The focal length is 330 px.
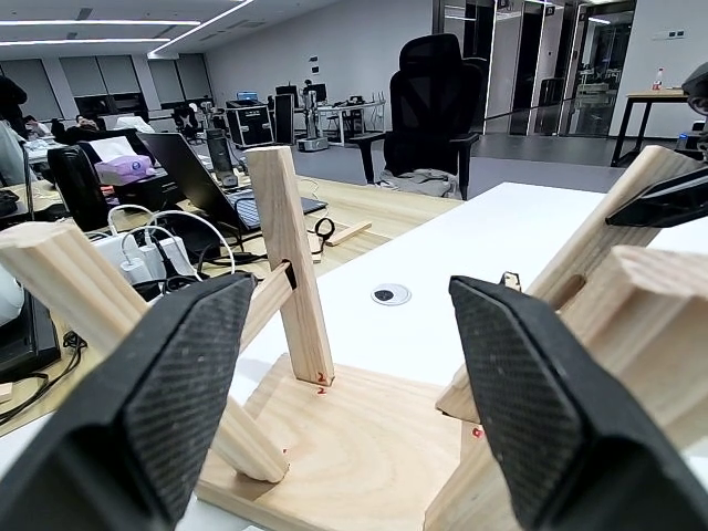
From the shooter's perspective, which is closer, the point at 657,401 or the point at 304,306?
the point at 657,401

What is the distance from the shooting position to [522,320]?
0.07m

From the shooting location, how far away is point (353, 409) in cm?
26.8

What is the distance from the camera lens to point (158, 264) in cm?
52.1

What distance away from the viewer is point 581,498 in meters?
0.05

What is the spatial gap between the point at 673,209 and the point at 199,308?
0.25m

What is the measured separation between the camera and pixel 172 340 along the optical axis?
2.38 inches

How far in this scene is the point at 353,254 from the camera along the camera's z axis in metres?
0.66

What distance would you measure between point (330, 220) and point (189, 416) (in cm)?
76.5

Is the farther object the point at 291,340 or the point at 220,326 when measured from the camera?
the point at 291,340

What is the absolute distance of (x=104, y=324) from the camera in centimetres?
12.1

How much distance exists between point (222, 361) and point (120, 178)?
111.9 centimetres

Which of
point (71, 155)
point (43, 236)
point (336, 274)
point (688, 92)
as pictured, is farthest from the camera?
point (71, 155)

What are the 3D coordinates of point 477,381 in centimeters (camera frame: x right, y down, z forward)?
(3.1, 2.6, 8.2)

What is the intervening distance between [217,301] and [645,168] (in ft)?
0.82

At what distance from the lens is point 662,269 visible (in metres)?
0.07

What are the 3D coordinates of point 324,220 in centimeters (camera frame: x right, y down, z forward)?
(-6.8, -13.2, 83.4)

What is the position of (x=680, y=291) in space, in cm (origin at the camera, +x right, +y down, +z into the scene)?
(6.5, 0.4, 6.6)

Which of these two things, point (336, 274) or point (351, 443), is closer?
point (351, 443)

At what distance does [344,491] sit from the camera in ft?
0.76

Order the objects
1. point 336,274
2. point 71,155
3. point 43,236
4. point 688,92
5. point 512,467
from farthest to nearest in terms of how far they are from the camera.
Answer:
point 71,155 > point 336,274 > point 688,92 > point 43,236 > point 512,467

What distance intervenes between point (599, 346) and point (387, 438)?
20.2 centimetres

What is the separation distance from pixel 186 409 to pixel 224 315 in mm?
23
